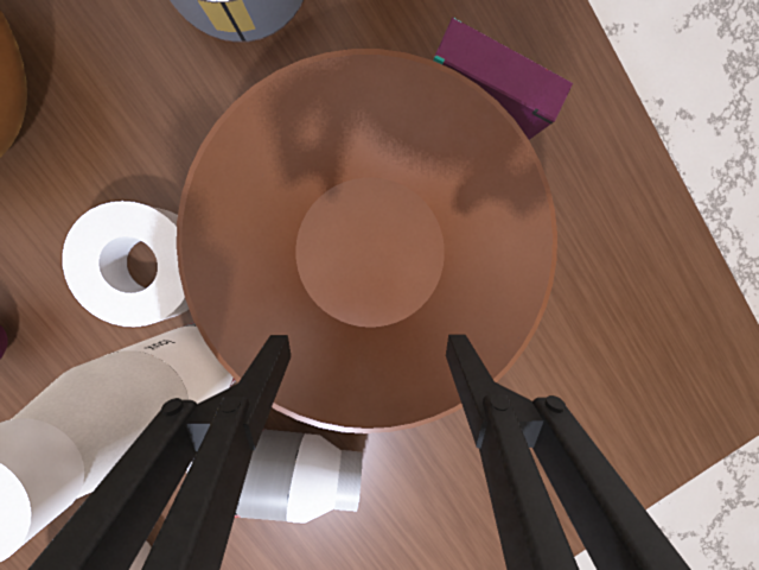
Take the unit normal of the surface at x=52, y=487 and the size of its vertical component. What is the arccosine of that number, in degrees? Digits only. 90
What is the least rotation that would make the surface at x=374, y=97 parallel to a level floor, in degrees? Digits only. 49
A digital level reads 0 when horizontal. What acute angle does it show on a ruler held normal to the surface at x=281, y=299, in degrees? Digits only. 43
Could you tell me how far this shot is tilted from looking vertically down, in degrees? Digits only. 6
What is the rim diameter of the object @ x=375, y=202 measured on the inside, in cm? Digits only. 17.6
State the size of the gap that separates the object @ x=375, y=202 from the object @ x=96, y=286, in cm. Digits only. 2.7
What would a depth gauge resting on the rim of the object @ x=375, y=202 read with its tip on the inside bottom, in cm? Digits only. 4.6
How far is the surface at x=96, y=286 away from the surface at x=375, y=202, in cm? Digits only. 16.6
